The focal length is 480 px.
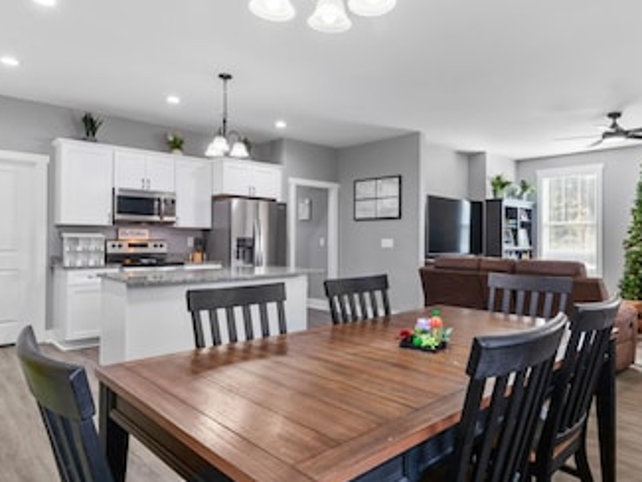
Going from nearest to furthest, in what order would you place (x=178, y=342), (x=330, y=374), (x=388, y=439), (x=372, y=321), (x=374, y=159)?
1. (x=388, y=439)
2. (x=330, y=374)
3. (x=372, y=321)
4. (x=178, y=342)
5. (x=374, y=159)

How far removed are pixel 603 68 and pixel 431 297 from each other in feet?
8.71

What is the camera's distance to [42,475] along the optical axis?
2.44m

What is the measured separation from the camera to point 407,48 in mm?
3554

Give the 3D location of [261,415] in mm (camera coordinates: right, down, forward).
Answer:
(-141, 425, 1173)

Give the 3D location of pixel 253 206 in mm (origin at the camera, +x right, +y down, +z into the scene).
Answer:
(-828, -436, 5979)

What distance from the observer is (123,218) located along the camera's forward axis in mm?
5426

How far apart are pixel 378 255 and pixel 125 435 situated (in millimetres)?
5688

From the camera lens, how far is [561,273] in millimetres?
4135

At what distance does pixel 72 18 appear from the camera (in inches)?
124

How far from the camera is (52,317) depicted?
17.2ft

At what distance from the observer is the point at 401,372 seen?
1.52 meters

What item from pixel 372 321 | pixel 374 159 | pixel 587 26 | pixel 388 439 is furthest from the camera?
pixel 374 159

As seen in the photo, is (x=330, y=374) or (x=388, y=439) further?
(x=330, y=374)

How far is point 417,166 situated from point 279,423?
18.5 ft

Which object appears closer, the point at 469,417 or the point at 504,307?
the point at 469,417

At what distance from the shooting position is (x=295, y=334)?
2.06 meters

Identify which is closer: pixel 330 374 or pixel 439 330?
pixel 330 374

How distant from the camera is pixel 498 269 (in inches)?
175

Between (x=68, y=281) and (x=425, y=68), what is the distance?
402 cm

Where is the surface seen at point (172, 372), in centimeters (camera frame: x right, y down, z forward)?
(-46, 41, 151)

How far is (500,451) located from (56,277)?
5.00m

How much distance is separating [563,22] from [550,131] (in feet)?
11.4
